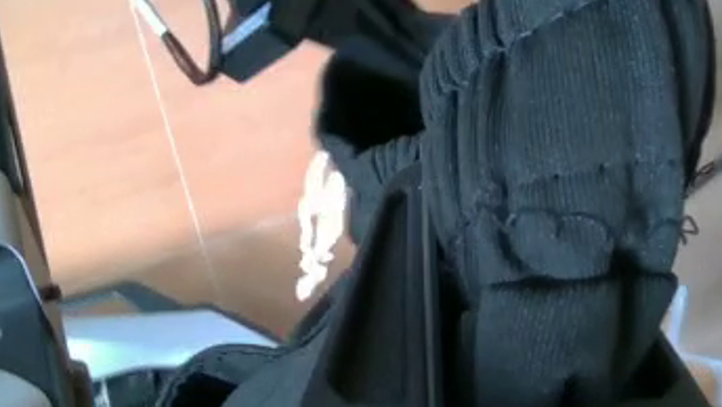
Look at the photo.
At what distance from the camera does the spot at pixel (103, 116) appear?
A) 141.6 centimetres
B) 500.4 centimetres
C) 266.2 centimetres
A
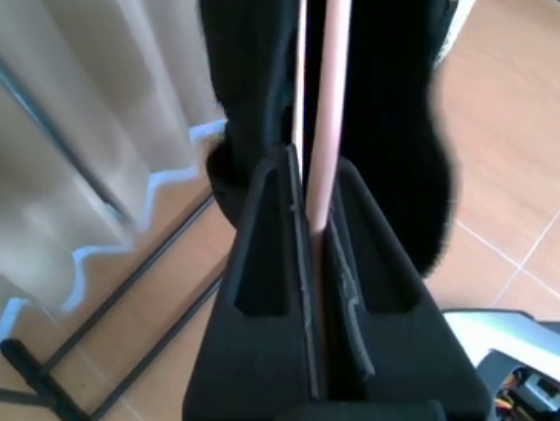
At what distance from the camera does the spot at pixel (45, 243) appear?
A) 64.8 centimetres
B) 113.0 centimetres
B
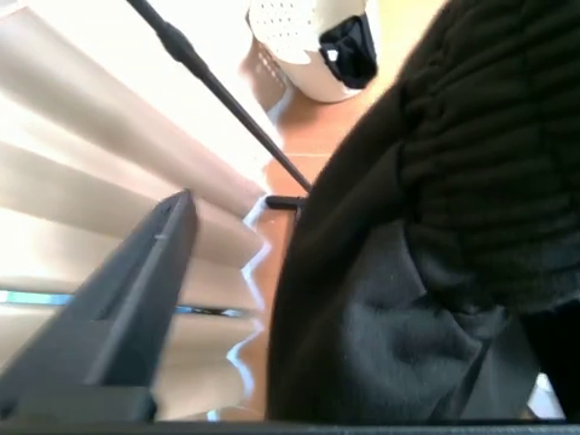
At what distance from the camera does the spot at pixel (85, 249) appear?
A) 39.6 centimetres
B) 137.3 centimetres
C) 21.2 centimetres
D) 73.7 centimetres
D
